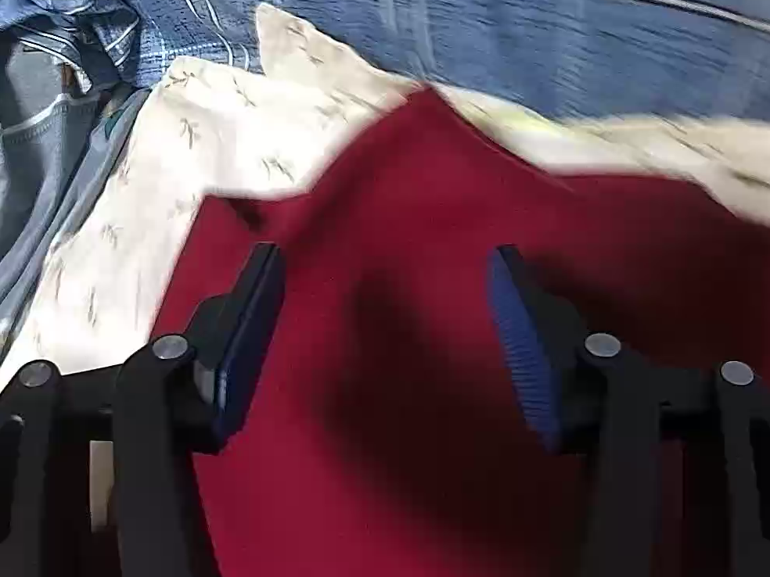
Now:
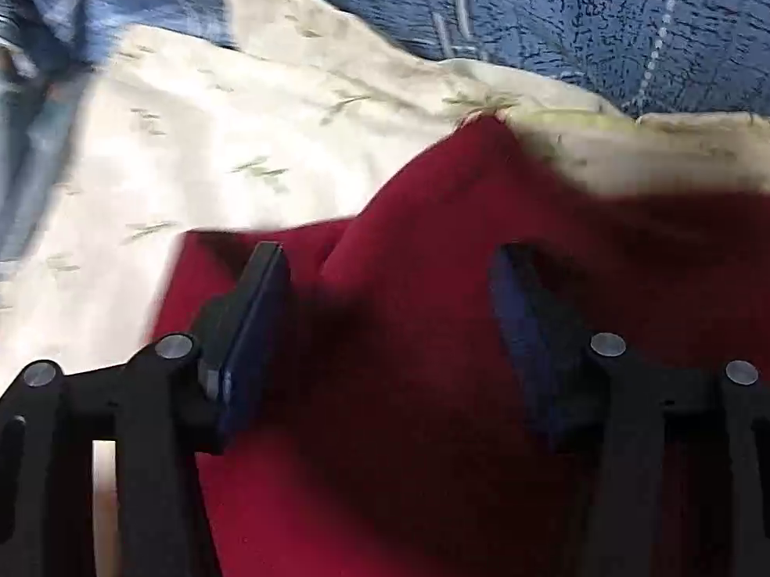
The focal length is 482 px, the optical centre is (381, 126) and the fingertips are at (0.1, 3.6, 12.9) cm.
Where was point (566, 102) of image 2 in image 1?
[504, 113]
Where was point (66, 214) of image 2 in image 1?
[118, 197]
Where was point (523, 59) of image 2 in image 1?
[472, 83]
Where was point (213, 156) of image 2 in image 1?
[238, 154]
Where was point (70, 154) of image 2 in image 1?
[122, 154]
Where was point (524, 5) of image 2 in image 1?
[468, 42]
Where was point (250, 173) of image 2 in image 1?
[266, 165]
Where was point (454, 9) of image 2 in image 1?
[421, 47]
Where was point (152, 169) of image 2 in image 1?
[191, 163]
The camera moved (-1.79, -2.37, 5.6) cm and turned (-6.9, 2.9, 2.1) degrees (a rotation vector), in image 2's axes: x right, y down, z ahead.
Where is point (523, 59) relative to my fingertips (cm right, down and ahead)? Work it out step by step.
In image 1: (472, 83)
Lens distortion: small
With the camera's turn undone = (472, 83) rotated by (6.9, -2.9, -2.1) degrees = (446, 21)
Parallax in x = 446 - 523 = -77 px
Pixels from centre = 446 - 381 = 65 px
Depth = (focal length × move right - pixels from centre × move ahead) / parallax = (482 × (-1.79) - 65 × 5.6) / (-77) = (-862.78 - 364) / (-77) = -1226.78 / (-77) = 15.9 cm
Right of the camera ≈ 4.9 cm
Down from the camera ≈ -2.3 cm
From the fingertips = (right, down, depth) - fingertips = (4.9, -2.3, 15.9) - (0.1, 3.6, 12.9) = (4.8, -5.9, 3.0) cm
Is that point where the fingertips would close? no
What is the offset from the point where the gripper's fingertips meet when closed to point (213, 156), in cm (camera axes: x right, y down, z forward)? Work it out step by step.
In image 1: (238, 154)
Lens distortion: small
With the camera's turn undone = (238, 154) rotated by (6.9, -2.9, -2.1) degrees = (211, 102)
Parallax in y = 102 - 156 = -54 px
Pixels from centre = 102 - 126 = -24 px
Depth = (focal length × move down - pixels from centre × move ahead) / parallax = (482 × (-2.37) - (-24) × 5.6) / (-54) = (-1142.34 - (-134.4)) / (-54) = -1007.94 / (-54) = 18.7 cm
Right of the camera ≈ -6.8 cm
Down from the camera ≈ 1.2 cm
From the fingertips = (right, down, depth) - fingertips = (-6.8, 1.2, 18.7) - (0.1, 3.6, 12.9) = (-6.9, -2.4, 5.8) cm
Is that point where the fingertips would close? no
